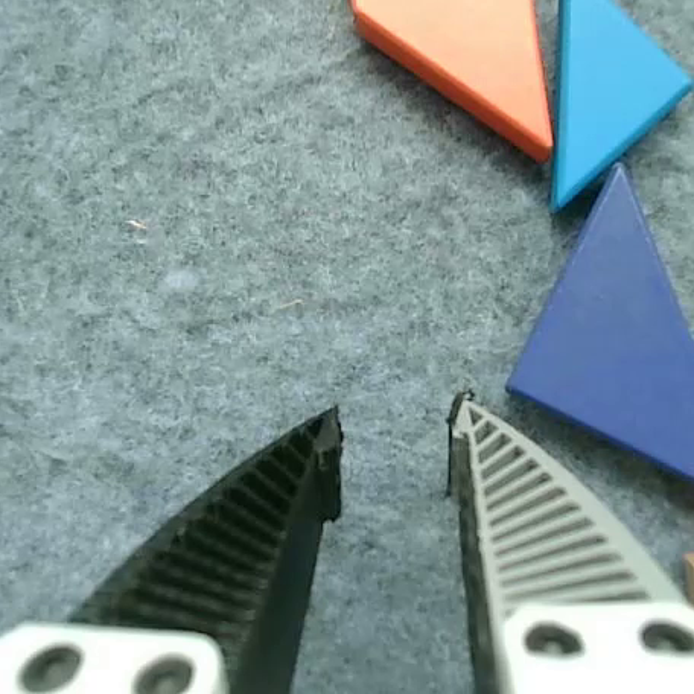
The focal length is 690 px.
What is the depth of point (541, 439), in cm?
13.4
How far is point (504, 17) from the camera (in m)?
0.133
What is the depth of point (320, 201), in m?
0.145
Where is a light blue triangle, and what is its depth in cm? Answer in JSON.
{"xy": [618, 84], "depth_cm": 12.9}
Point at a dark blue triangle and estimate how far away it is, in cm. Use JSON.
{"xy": [609, 359], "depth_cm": 12.4}
